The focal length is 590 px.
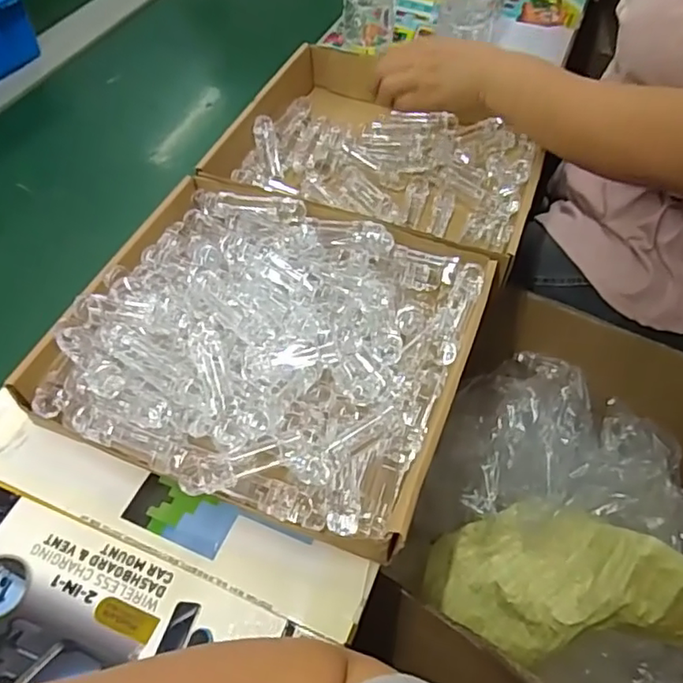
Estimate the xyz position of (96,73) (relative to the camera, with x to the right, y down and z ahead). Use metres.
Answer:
(-0.321, -0.351, 0.777)

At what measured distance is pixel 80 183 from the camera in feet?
2.416

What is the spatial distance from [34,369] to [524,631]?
48.7cm

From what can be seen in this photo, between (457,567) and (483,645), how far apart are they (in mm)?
122

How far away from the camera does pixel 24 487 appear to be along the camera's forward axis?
43.6 cm

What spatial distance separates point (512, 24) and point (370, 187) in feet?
1.531

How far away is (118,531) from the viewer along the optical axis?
1.364 ft

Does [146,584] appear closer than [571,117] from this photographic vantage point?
Yes

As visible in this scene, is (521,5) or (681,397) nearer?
(681,397)

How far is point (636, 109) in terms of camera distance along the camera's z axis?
1.815ft

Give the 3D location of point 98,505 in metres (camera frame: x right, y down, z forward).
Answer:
(-0.175, 0.118, 0.426)

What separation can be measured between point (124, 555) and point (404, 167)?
0.467m

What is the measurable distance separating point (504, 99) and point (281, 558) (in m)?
0.462

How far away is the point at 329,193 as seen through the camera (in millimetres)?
617

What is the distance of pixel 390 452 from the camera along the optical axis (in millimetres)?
419

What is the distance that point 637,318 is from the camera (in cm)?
73.9

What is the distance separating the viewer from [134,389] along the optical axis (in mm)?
418

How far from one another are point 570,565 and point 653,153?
0.406m

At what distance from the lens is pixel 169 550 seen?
1.346 ft

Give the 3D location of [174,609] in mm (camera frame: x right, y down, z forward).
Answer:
(-110, 176, 389)

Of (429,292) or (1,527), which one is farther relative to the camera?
(429,292)

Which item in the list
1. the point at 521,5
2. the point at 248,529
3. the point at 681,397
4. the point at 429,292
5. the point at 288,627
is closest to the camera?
the point at 288,627

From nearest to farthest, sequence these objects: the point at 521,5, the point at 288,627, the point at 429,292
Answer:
the point at 288,627 → the point at 429,292 → the point at 521,5
